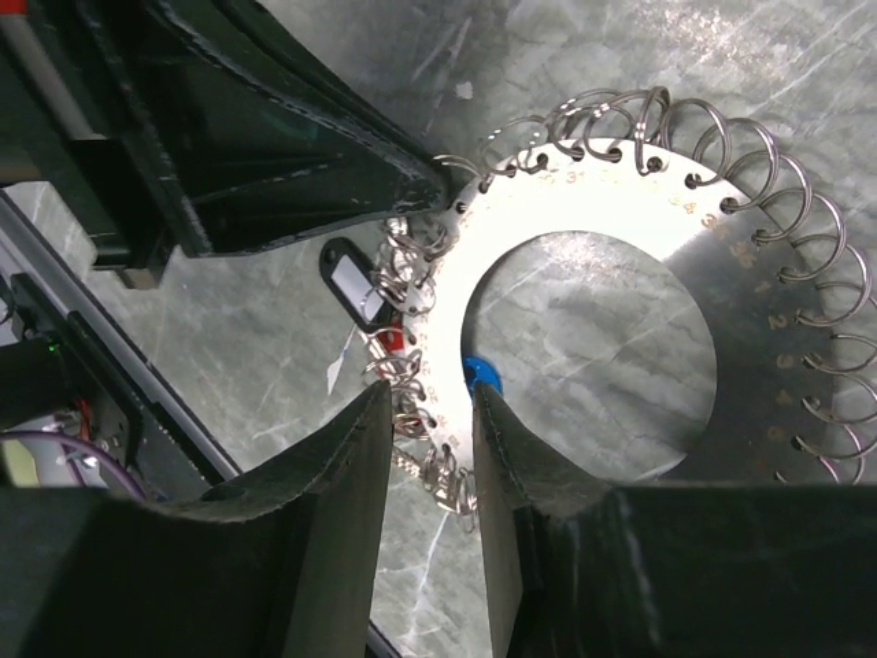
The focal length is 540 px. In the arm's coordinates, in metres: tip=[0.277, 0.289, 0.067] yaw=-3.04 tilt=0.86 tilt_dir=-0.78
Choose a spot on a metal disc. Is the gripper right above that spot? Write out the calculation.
Metal disc: pixel (668, 220)
Spot straight below the gripper: (524, 347)
Gap right in the image ≈ 0.046 m
Gap up in the image ≈ 0.047 m
Image right, in the arm's axes = (cos(yaw), sin(yaw)) = (cos(-3.04), sin(-3.04)) = (-0.995, -0.101)
Image up, in the arm's axes = (-sin(yaw), cos(yaw)) = (0.101, -0.995)
Move = gap right × image right + gap up × image up = 0.046 × (-0.995, -0.101) + 0.047 × (0.101, -0.995) = (-0.041, -0.051) m
Target = tip + move = (0.277, 0.289) + (-0.041, -0.051) = (0.236, 0.238) m
Distance to move = √((-0.041)² + (-0.051)²) = 0.065 m
Lined up (within 0.02 m)? 0.065 ≥ 0.02, so no
